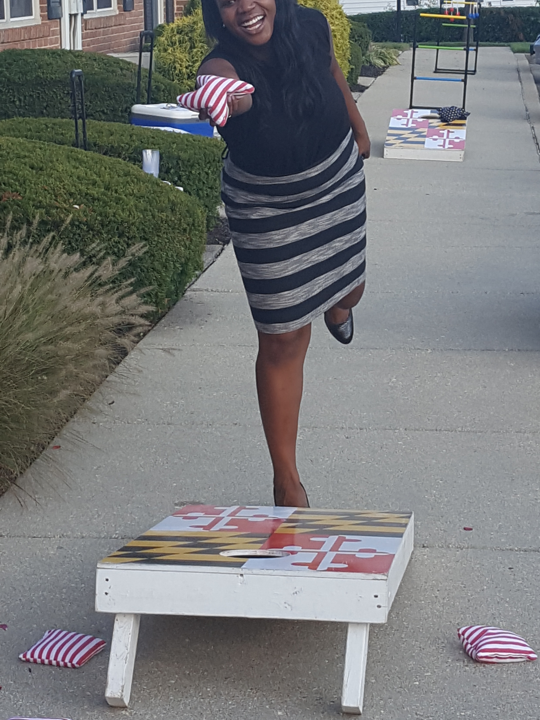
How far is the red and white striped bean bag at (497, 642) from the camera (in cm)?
346.3
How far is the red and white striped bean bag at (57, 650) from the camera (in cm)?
346.5
